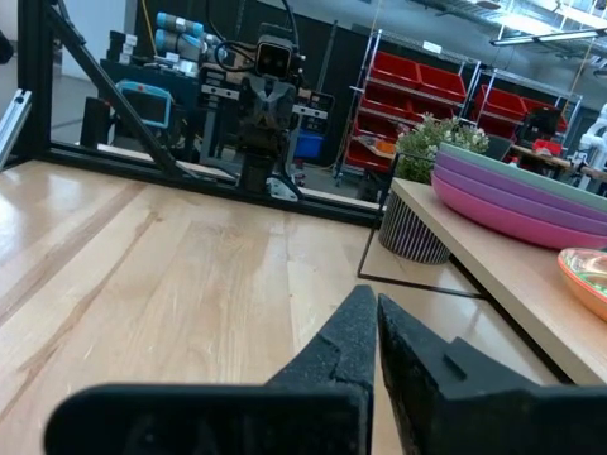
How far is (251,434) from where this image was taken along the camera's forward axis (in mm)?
37

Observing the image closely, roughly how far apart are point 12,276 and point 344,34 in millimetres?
3819

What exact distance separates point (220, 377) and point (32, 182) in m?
0.458

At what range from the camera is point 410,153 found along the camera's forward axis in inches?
25.07

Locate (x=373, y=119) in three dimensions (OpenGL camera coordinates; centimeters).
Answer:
(65.6, 100.4, -378.7)

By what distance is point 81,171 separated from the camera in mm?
696

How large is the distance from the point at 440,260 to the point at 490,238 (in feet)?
1.093

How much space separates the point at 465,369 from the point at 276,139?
0.663 metres

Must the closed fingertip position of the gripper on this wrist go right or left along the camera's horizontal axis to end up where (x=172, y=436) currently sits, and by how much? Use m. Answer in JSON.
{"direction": "left", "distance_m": 0.030}

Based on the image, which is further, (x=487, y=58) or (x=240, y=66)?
(x=487, y=58)

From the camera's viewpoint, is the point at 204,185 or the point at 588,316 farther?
the point at 204,185

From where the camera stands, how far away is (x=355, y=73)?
376.7 cm

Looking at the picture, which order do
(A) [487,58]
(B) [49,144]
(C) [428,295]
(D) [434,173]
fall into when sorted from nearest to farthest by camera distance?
(D) [434,173] < (C) [428,295] < (B) [49,144] < (A) [487,58]

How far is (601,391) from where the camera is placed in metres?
0.034

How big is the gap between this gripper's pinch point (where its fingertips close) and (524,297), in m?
0.183

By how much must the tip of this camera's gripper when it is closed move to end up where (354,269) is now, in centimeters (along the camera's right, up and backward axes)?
(5.5, -4.1, -47.2)

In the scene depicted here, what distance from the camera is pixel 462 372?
0.199 feet

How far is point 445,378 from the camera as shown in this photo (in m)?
0.059

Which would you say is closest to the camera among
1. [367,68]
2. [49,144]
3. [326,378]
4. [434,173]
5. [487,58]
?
[326,378]

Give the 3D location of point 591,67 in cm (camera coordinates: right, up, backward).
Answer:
(332.5, 185.2, -449.9)

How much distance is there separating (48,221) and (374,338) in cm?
53.4

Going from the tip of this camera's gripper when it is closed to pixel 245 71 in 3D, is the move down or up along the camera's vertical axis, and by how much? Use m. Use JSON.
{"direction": "up", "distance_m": 0.238}

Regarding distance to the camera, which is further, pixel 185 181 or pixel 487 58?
pixel 487 58

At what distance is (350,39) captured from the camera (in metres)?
3.701

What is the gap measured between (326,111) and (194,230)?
0.837ft

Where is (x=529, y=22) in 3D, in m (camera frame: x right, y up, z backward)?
(2.561, 2.334, -4.470)

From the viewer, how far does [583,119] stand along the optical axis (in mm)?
4520
